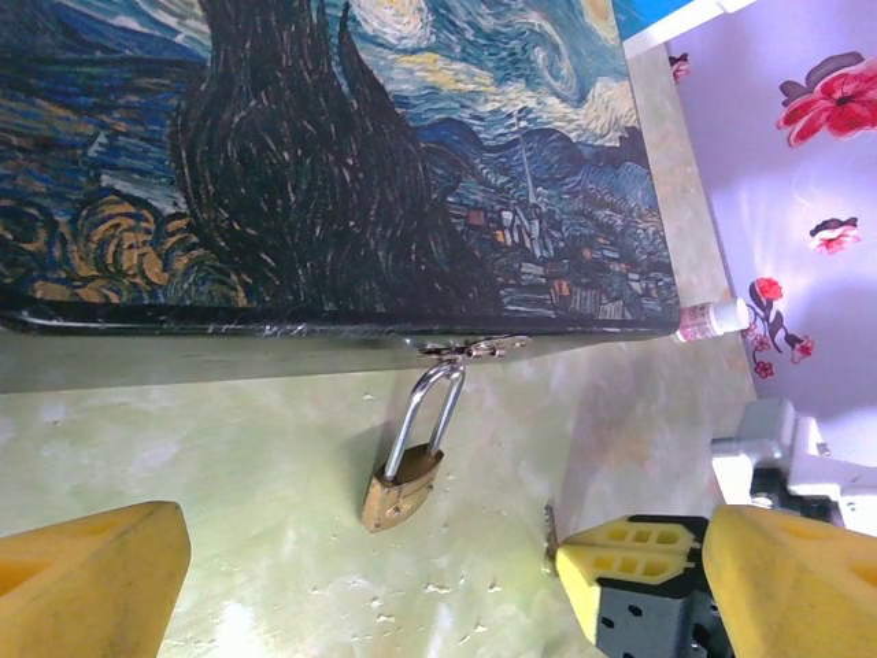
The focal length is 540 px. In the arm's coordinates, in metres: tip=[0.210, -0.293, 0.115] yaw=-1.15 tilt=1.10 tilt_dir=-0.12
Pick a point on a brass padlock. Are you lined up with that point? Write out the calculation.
Brass padlock: pixel (400, 487)
Where the gripper would land if lowered straight down: (208, 506)
Gap right in the picture ~ 0.056 m
Gap up in the picture ~ 0.009 m
Picture right, in the arm's axes = (cos(yaw), sin(yaw)) = (cos(-1.15), sin(-1.15)) = (0.408, -0.913)
Picture up, in the arm's axes = (-sin(yaw), cos(yaw)) = (0.913, 0.408)
Move = gap right * picture right + gap up * picture up = 0.056 * (0.408, -0.913) + 0.009 * (0.913, 0.408) = (0.031, -0.047) m
Goal = tip + move = (0.210, -0.293) + (0.031, -0.047) = (0.241, -0.340) m
Distance to move = sqrt(0.031**2 + (-0.047)**2) = 0.056 m
Lined up (within 0.02 m)? 0.056 >= 0.02, so no
